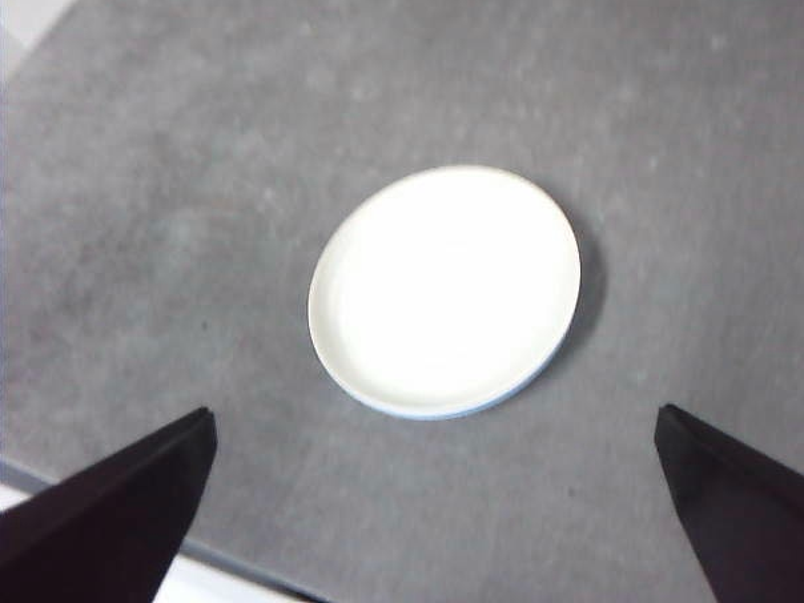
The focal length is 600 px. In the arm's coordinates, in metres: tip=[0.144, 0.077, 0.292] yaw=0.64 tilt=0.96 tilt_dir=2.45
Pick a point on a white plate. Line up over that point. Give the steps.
White plate: pixel (443, 290)
Spot straight below the gripper: (585, 571)
Offset right in the image ≈ -0.081 m
Offset up in the image ≈ 0.195 m
Image right, in the arm's axes = (cos(yaw), sin(yaw)) = (cos(0.64), sin(0.64)) = (0.802, 0.597)
Image up, in the arm's axes = (-sin(yaw), cos(yaw)) = (-0.597, 0.802)
Move = offset right · image right + offset up · image up = -0.081 · (0.802, 0.597) + 0.195 · (-0.597, 0.802) = (-0.181, 0.108) m
Target = tip + move = (0.144, 0.077) + (-0.181, 0.108) = (-0.037, 0.185) m
Length of the move = √((-0.181)² + 0.108²) = 0.211 m
Lined up before moving (within 0.02 m)? 0.211 ≥ 0.02, so no
